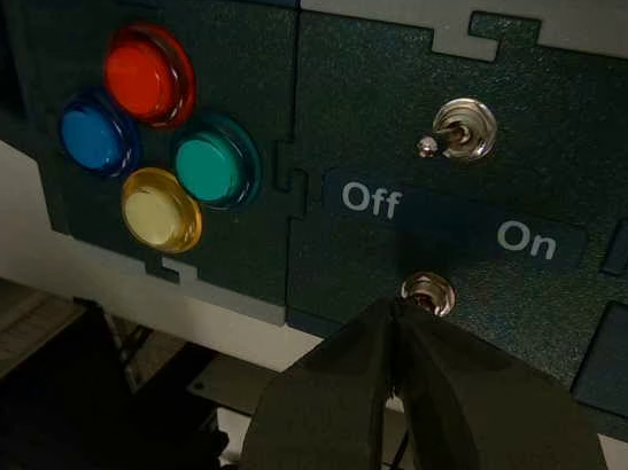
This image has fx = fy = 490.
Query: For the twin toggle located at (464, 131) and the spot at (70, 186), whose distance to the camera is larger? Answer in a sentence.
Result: Comparing the spot at (70, 186) and the twin toggle located at (464, 131), the more distant object is the spot at (70, 186).
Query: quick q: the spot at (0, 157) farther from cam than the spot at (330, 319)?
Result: yes
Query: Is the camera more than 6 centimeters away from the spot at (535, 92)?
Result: yes
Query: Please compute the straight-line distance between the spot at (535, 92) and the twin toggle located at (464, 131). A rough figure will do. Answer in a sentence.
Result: The 3D distance between the spot at (535, 92) and the twin toggle located at (464, 131) comes to 2 centimeters.
